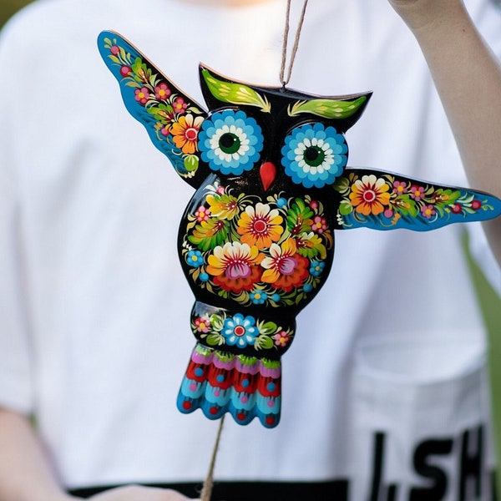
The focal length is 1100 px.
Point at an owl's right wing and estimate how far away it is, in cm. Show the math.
Location: (156, 106)
Edges: (104, 31), (204, 176)
Size in pixels = sqrt((204 - 104)^2 + (176 - 31)^2) = 176 px
Actual size: about 10.7 cm
Distance from the camera = focal length * actual size / size in pixels = 1100 * 10.7 / 176 = 66.9 cm
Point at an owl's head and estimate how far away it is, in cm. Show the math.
Location: (275, 132)
Edges: (203, 122), (345, 142)
Size in pixels = sqrt((345 - 203)^2 + (142 - 122)^2) = 143 px
Actual size: about 8.6 cm
Distance from the camera = focal length * actual size / size in pixels = 1100 * 8.6 / 143 = 66.2 cm
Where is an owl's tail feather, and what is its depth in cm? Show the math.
Location: (231, 387)
Edges: (184, 377), (280, 396)
Size in pixels = sqrt((280 - 184)^2 + (396 - 377)^2) = 98 px
Actual size: about 6.1 cm
Distance from the camera = focal length * actual size / size in pixels = 1100 * 6.1 / 98 = 68.5 cm
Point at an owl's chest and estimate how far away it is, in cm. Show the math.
Location: (255, 246)
Edges: (179, 236), (331, 256)
Size in pixels = sqrt((331 - 179)^2 + (256 - 236)^2) = 153 px
Actual size: about 9.4 cm
Distance from the camera = focal length * actual size / size in pixels = 1100 * 9.4 / 153 = 67.6 cm
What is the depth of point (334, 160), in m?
0.667
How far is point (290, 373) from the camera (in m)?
0.919
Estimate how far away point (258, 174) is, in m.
0.671
